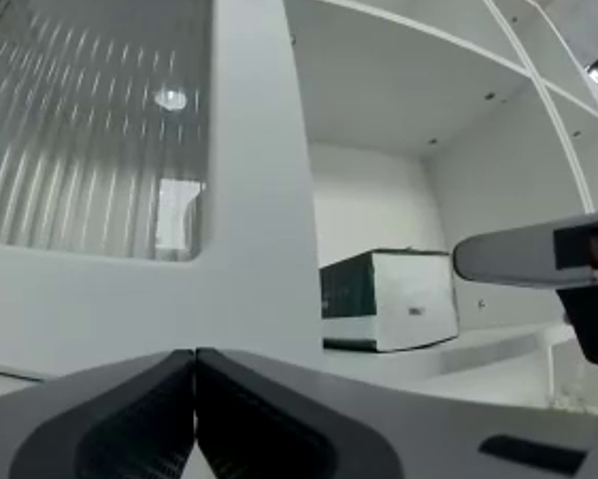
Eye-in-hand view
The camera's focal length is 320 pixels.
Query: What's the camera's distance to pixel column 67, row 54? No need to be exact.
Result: 15 centimetres
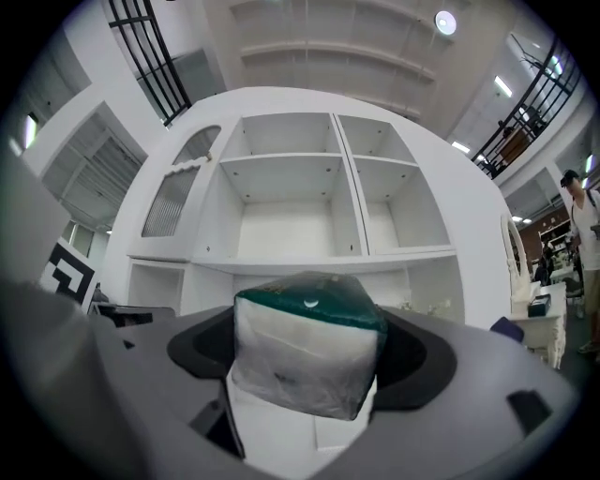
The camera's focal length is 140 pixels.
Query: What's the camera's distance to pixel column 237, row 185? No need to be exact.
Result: 48 centimetres
